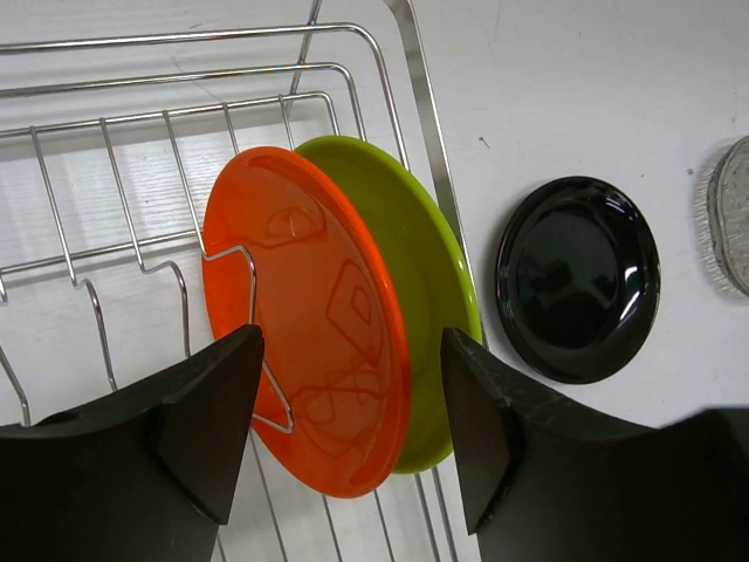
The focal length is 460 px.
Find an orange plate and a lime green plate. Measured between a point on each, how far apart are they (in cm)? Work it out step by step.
Orange plate: at (329, 310), depth ≈ 17.4 cm
Lime green plate: at (419, 248), depth ≈ 16.1 cm
Offset in the image plane ≈ 3.9 cm
Depth offset = 17.4 - 16.1 = 1.3 cm
Distance = √(offset in the image plane² + depth offset²) = √(3.9² + 1.3²) = 4.1 cm
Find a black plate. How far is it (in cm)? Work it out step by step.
Position in the image: (578, 274)
Edge pixels: (578, 177), (578, 383)
Span in pixels = 383 - 177 = 206 px
True span ≈ 14.8 cm
Depth = focal length × true span / span in pixels = 460 × 14.8 / 206 = 33.0 cm
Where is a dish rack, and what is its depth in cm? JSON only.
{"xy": [38, 146], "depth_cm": 23.2}
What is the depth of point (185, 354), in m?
0.26
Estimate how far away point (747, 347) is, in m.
0.41
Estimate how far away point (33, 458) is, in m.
0.05
